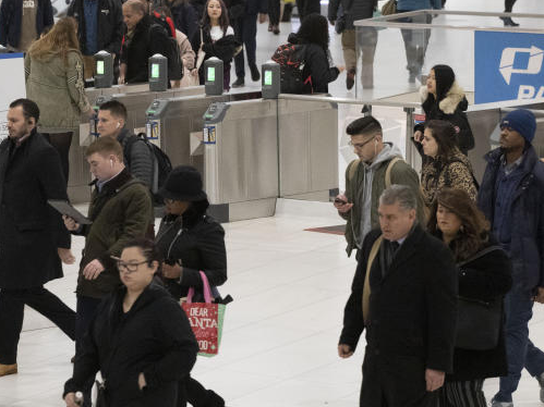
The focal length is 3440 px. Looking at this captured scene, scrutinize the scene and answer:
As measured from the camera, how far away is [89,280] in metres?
17.5

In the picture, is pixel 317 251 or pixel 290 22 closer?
pixel 317 251

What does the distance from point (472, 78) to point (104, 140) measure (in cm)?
2113

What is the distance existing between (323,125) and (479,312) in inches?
621

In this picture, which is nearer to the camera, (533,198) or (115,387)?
(115,387)

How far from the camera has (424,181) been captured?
19.6 meters

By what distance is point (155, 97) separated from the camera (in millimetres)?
32801

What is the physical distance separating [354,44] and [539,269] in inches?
999

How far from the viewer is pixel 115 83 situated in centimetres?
3657

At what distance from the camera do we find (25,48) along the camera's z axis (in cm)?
3945

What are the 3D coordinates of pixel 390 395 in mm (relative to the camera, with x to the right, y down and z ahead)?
(508, 823, 14743)

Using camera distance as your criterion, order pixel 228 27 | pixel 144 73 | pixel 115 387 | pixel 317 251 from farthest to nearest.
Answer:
pixel 228 27 → pixel 144 73 → pixel 317 251 → pixel 115 387

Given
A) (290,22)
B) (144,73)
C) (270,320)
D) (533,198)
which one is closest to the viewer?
(533,198)

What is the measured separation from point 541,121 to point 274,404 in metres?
8.99

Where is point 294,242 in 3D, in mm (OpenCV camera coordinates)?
(192, 325, 28923)

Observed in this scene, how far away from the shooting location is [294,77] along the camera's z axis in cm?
3186

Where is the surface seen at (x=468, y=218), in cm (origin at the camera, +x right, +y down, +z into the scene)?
(90, 7, 1581)

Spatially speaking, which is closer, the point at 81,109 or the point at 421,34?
the point at 81,109

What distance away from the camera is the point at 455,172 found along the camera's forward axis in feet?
62.9

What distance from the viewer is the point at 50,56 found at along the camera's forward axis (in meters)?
28.0

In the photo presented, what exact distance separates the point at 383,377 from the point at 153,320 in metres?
1.38

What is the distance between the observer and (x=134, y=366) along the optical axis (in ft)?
45.5

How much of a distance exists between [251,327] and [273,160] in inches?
333
